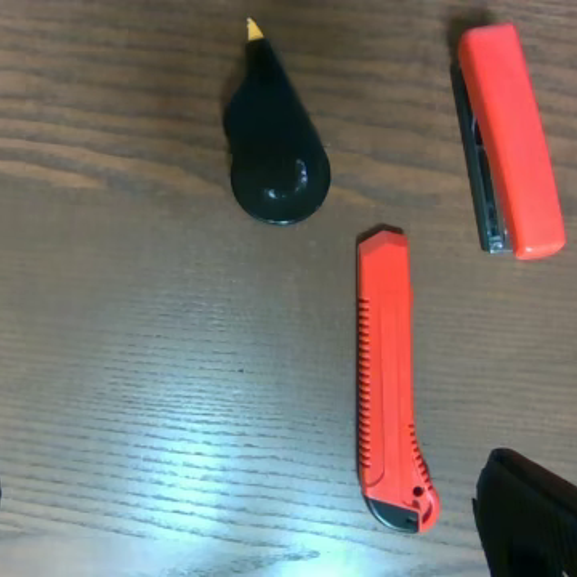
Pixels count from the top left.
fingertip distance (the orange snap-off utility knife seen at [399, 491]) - 0.189 metres
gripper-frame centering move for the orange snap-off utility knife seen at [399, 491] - 0.081 metres right, then 0.128 metres down
